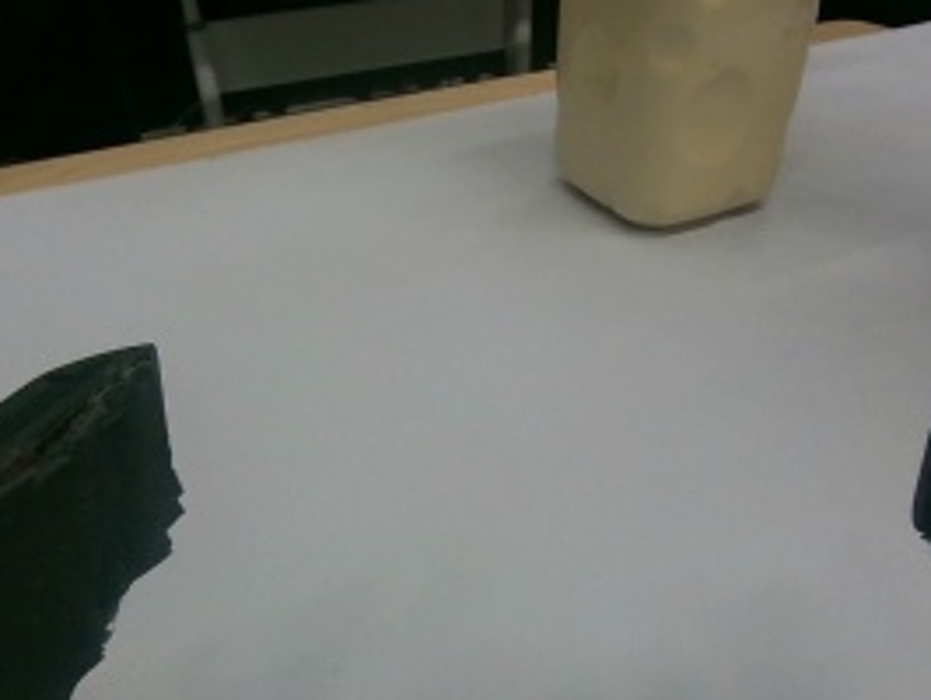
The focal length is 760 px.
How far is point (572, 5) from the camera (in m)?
0.311
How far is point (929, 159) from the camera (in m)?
0.390
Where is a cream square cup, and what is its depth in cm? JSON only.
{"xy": [687, 19], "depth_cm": 27.2}
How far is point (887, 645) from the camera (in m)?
0.173
